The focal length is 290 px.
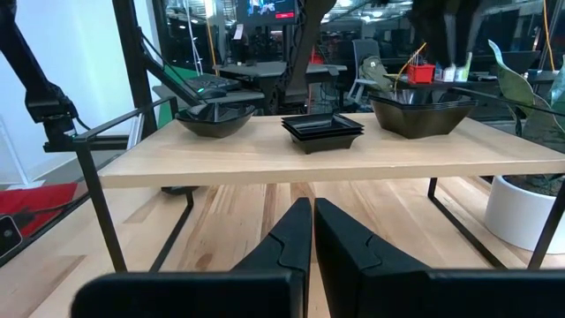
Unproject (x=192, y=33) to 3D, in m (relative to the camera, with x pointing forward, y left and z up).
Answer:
(3.082, 0.996, 1.374)

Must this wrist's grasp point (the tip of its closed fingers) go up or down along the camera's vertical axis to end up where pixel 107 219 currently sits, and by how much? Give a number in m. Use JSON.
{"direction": "down", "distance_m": 0.031}

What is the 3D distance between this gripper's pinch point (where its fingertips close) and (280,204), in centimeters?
37.4

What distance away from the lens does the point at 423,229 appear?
0.396m

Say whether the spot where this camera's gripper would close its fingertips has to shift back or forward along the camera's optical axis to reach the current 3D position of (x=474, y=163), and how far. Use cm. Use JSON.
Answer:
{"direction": "forward", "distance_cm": 12.8}

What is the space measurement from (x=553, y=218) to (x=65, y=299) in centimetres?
50.2

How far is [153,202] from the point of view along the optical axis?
0.505m

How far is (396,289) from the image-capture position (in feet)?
0.140

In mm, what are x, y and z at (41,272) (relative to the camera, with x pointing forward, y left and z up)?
(351, 300, -139)

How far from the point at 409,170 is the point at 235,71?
5.411 feet

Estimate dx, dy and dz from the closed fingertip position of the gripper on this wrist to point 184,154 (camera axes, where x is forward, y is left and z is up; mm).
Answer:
(166, 106, 24)

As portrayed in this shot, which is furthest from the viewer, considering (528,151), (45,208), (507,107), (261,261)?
(45,208)

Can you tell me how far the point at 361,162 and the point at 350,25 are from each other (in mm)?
3473

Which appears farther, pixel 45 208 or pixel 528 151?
pixel 45 208

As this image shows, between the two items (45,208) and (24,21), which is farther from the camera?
(24,21)

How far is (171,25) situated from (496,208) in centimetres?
346.7

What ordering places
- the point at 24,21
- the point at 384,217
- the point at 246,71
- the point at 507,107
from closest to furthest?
1. the point at 507,107
2. the point at 384,217
3. the point at 246,71
4. the point at 24,21

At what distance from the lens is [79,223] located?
1.473 feet

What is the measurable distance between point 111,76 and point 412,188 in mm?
3105

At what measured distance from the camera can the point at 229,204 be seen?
1.596 ft

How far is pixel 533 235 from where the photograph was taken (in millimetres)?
336

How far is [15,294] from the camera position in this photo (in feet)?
1.053

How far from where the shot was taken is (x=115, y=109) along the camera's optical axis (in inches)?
112.77

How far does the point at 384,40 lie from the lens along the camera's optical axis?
3.332m

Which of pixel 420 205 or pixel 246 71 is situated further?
pixel 246 71

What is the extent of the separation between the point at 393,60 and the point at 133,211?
11.769 feet

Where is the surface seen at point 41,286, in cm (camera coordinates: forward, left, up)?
(33.0, 28.2, -14.7)
